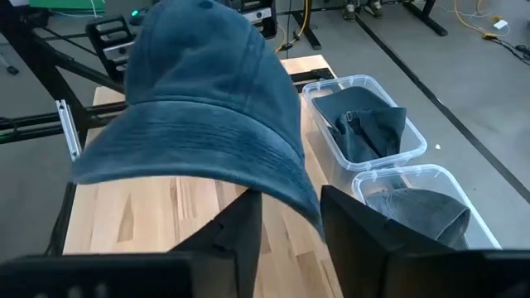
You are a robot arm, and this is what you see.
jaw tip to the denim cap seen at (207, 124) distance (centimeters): 4.6
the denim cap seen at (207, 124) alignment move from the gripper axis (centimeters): left 3.6 and up 2.6
